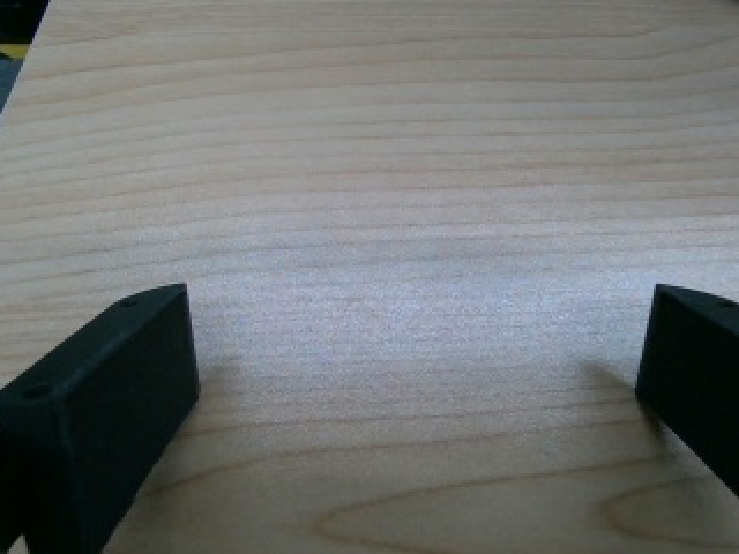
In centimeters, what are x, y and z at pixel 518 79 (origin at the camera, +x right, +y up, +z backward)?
(5.3, 7.1, -17.9)

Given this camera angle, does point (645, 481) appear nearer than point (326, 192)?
Yes

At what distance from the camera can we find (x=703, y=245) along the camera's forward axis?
0.140 m

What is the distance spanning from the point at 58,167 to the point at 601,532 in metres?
0.177

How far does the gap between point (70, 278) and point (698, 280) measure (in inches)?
6.36

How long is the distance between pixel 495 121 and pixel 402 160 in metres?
0.037

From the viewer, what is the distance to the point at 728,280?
12.8 centimetres

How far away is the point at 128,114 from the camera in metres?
0.170

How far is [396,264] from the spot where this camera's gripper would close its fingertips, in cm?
3.1

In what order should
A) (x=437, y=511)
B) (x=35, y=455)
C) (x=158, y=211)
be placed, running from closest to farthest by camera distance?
1. (x=35, y=455)
2. (x=437, y=511)
3. (x=158, y=211)

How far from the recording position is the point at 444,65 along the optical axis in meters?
0.183

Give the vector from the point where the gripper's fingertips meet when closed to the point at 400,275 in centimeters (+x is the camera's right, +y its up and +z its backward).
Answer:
(-0.1, 0.7, -2.2)

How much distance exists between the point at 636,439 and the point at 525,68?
0.137 meters

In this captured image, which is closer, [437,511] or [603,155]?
[437,511]

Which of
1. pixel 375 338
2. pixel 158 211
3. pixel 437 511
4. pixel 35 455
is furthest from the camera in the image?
pixel 158 211

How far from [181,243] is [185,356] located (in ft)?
0.180

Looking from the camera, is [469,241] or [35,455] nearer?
[35,455]

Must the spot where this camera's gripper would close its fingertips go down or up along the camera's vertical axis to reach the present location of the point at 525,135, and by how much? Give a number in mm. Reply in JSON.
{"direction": "up", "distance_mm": 54}

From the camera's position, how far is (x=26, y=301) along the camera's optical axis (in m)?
0.122

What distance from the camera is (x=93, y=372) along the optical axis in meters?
0.065

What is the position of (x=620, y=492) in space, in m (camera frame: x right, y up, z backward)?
(0.047, -0.040, -0.093)

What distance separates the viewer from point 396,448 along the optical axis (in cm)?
9.7

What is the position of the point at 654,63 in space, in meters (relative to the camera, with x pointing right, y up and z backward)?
(0.106, 0.079, -0.184)

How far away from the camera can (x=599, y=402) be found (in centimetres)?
10.3

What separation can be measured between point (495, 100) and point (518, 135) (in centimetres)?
1.7

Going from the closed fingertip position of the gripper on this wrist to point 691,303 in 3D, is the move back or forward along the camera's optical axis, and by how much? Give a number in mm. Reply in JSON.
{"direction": "back", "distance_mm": 27}

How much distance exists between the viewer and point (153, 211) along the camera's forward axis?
145mm
